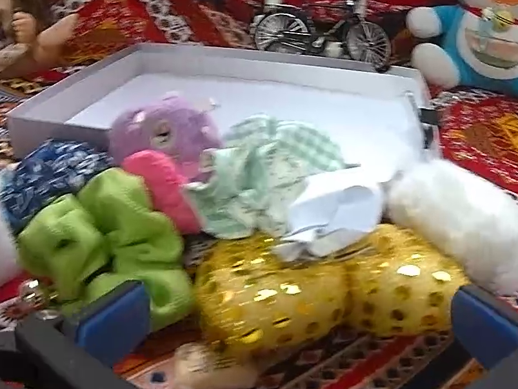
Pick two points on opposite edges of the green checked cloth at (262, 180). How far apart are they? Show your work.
Actual size ~ 3.8 cm
Opposite edges: (223, 144), (290, 205)
Apparent size = sqrt((290 - 223)**2 + (205 - 144)**2) = 91 px
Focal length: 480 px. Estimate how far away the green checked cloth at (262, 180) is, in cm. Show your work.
Depth = focal length * actual size / apparent size = 480 * 3.8 / 91 = 20.0 cm
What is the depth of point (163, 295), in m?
0.183
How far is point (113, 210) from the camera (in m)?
0.187
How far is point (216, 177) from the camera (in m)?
0.193
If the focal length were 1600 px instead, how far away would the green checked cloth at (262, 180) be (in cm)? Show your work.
Depth = focal length * actual size / apparent size = 1600 * 3.8 / 91 = 66.8 cm
